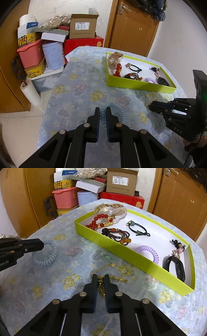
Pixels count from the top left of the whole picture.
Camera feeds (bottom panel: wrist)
Query: Pixel (131,230) or the lime-green tray near (128,253), farther from camera?
Result: Pixel (131,230) is further away.
Query: Pixel (124,211) or pixel (47,260), farther from camera?
Result: Pixel (124,211) is further away.
Query: Pixel (77,258) or pixel (74,197), farther from camera?
Result: Pixel (74,197) is further away.
Query: Pixel (144,274) or pixel (80,240), farther from camera?
Result: Pixel (80,240) is further away.
Query: Measure how far pixel (80,240) and pixel (131,230) are from each other. Give it in centimeters. Round it.
Result: My estimate is 13 cm.
Query: How far do you reckon pixel (47,260) is from the lime-green tray near (128,253), in centimeters? Round it.
Result: I'd say 14 cm.
